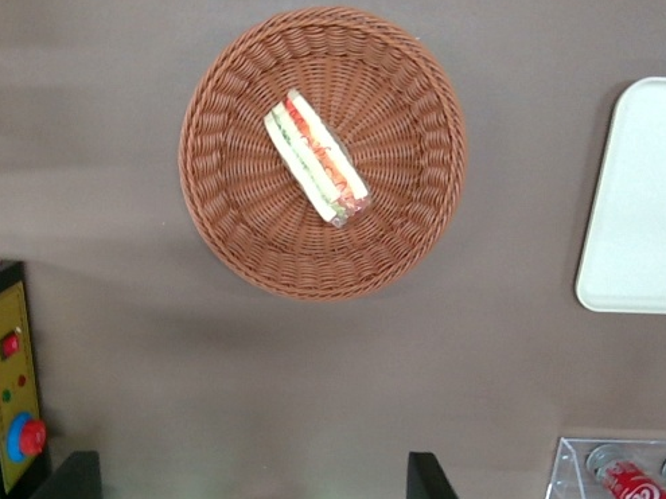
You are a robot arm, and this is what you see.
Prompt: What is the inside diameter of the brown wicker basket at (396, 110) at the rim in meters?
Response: 0.274 meters

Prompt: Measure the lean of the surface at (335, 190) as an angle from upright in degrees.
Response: 54 degrees

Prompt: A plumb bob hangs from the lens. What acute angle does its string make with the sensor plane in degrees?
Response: 75 degrees

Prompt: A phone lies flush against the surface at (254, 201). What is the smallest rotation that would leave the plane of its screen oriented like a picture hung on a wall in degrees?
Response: 89 degrees

